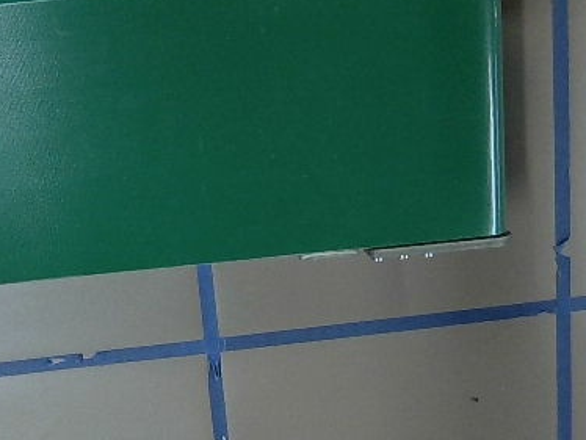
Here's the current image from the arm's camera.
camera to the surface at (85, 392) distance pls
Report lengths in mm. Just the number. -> 482
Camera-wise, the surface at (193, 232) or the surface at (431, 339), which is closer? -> surface at (193, 232)
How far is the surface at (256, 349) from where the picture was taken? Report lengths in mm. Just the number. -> 491
